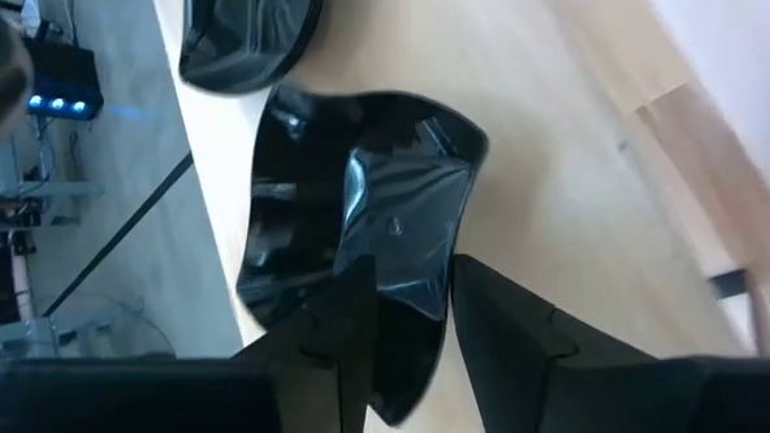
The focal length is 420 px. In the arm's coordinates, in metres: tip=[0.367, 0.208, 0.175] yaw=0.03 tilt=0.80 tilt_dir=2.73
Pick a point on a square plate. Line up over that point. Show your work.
Square plate: pixel (388, 212)
Where the gripper would land: (416, 276)
Offset right in the image ≈ -0.005 m
Offset up in the image ≈ 0.016 m
Image right, in the arm's axes = (cos(yaw), sin(yaw)) = (cos(0.03), sin(0.03)) = (1.000, 0.030)
Image up, in the arm's axes = (-sin(yaw), cos(yaw)) = (-0.030, 1.000)
Move = offset right × image right + offset up × image up = -0.005 × (1.000, 0.030) + 0.016 × (-0.030, 1.000) = (-0.005, 0.016) m
New position = tip + move = (0.367, 0.208) + (-0.005, 0.016) = (0.362, 0.224) m
Length of the move = √((-0.005)² + 0.016²) = 0.017 m
Lined up before the move (within 0.02 m)? 0.017 < 0.02, so yes
